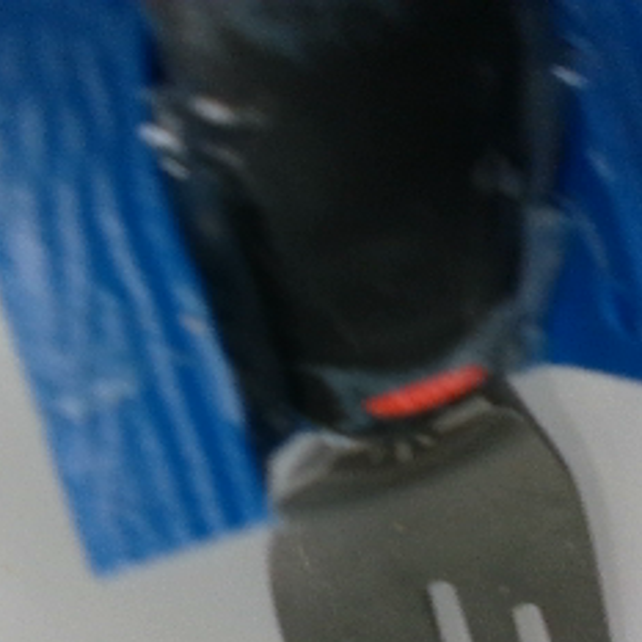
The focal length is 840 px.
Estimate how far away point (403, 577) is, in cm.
10.8
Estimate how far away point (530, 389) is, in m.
0.106
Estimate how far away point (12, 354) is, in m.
0.097
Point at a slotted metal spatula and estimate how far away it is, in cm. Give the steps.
Location: (433, 541)
Edge pixels: (287, 520), (585, 520)
Span in pixels = 585 − 287 = 298 px
True span ≈ 3.9 cm
Distance = focal length × true span ÷ span in pixels = 840 × 3.9 ÷ 298 = 11.0 cm
